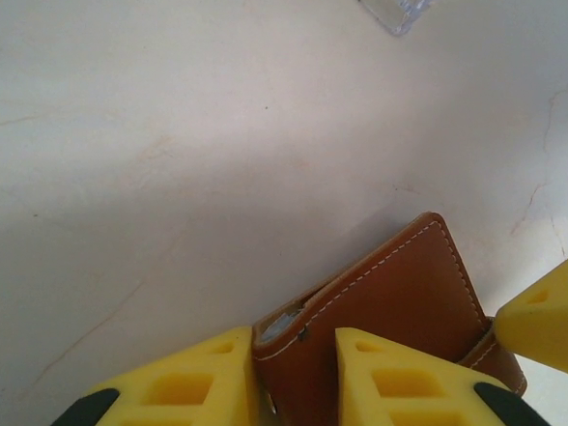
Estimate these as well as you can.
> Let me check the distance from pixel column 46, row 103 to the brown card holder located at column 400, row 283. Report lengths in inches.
It's about 3.8 inches.
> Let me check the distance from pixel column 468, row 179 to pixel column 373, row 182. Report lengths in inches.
It's about 2.0 inches.
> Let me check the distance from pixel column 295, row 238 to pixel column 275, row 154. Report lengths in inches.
It's about 1.0 inches.
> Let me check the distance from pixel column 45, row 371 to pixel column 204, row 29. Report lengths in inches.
It's about 3.4 inches.
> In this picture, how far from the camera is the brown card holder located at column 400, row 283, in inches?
It's 4.2 inches away.
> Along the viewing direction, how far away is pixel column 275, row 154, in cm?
10.6 centimeters or so.
